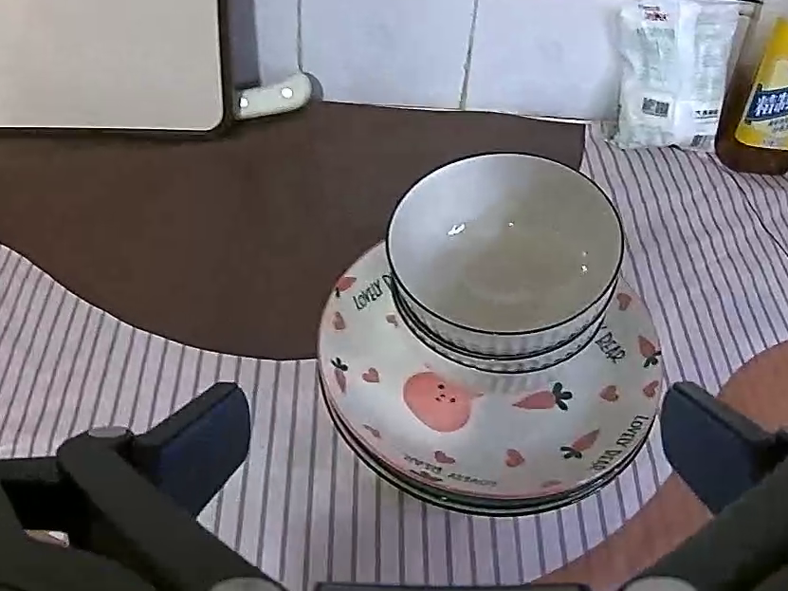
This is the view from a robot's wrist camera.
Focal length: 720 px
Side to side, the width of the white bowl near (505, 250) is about 4.5 inches.
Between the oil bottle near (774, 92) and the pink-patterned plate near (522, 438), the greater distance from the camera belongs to the oil bottle.
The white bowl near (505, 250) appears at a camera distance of 14.1 inches.
